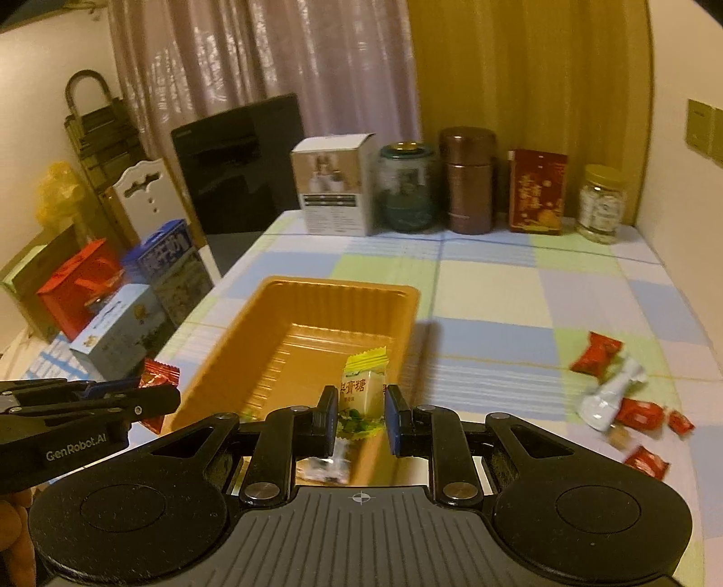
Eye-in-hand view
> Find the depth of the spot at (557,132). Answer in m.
0.53 meters
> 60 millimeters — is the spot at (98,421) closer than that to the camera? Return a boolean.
False
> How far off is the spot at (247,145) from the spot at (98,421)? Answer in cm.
86 centimeters
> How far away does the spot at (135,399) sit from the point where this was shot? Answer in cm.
15 centimeters
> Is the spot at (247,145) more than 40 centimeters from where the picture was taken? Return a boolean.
True
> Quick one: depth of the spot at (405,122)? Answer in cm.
134 centimeters
